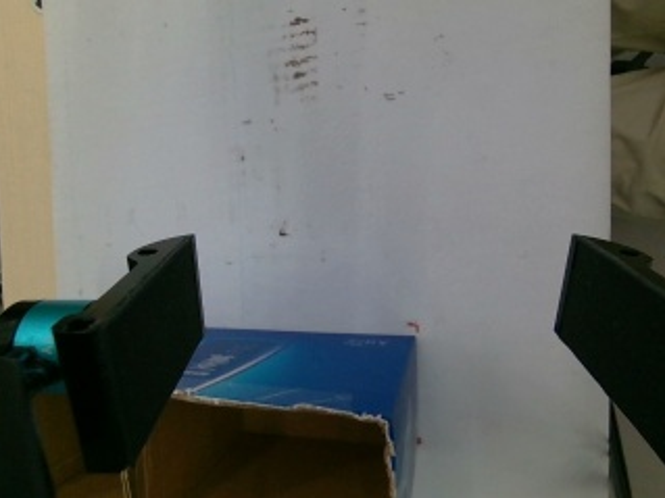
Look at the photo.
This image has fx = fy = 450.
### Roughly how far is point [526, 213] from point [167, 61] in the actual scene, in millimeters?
Straight line: 340 millimeters.

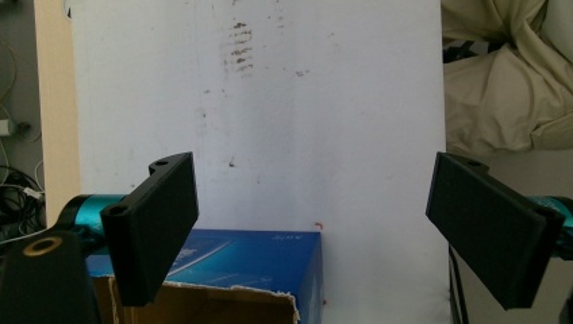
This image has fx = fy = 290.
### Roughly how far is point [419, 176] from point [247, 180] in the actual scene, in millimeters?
Straight line: 207 millimeters.

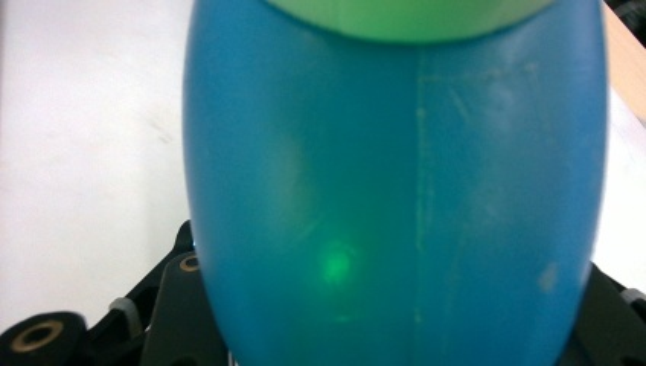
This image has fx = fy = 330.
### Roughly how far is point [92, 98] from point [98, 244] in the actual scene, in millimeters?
Straight line: 123 millimeters.

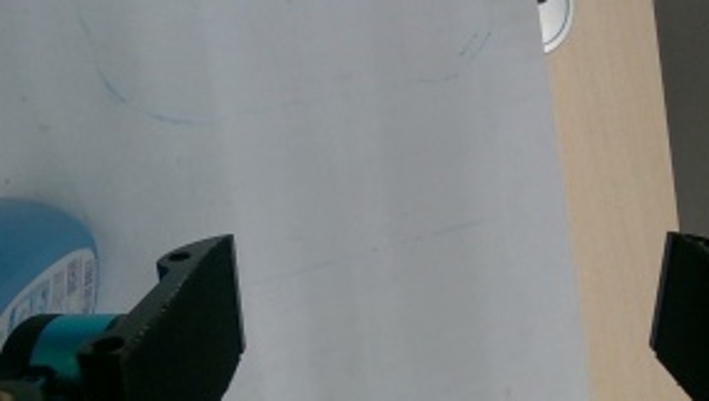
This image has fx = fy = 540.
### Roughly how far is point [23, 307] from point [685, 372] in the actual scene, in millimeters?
Straight line: 149 millimeters.

